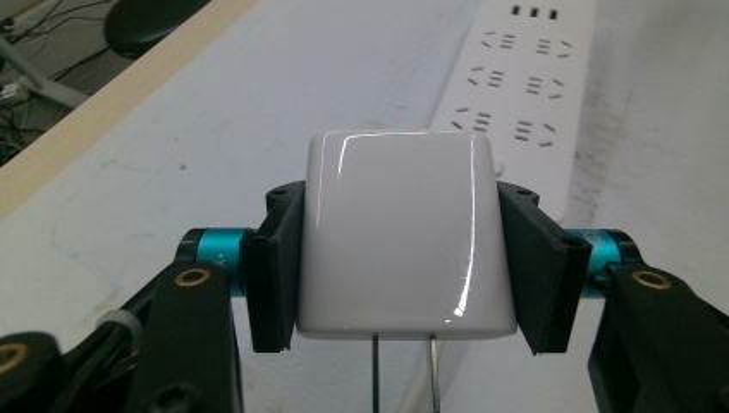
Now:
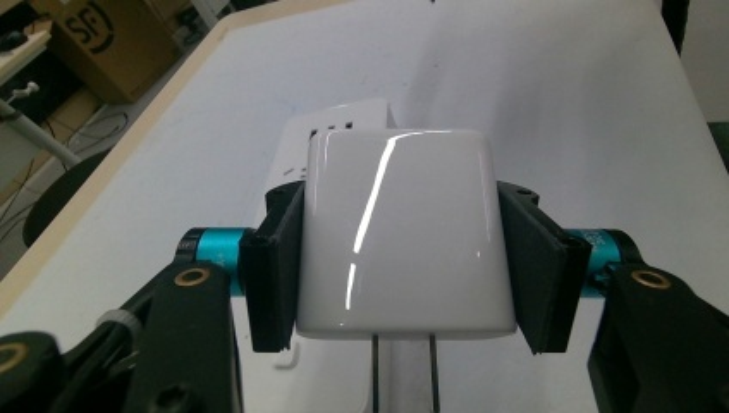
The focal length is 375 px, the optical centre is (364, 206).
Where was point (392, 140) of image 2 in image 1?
moved
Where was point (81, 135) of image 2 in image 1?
out of view
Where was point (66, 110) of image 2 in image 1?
out of view
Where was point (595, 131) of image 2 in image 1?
out of view
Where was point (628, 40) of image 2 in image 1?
out of view
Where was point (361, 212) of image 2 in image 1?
moved
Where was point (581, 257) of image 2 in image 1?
on the gripper
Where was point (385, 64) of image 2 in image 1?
out of view
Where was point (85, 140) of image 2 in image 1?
out of view
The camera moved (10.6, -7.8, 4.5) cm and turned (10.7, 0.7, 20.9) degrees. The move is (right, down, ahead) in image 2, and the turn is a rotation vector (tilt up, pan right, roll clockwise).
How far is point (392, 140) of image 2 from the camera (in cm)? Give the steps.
Match in image 1: it moved, so can't triangulate
Estimated depth ≈ 9.4 cm
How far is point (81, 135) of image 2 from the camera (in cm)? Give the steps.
Match in image 1: out of view, so can't triangulate
Estimated depth ≈ 257.4 cm
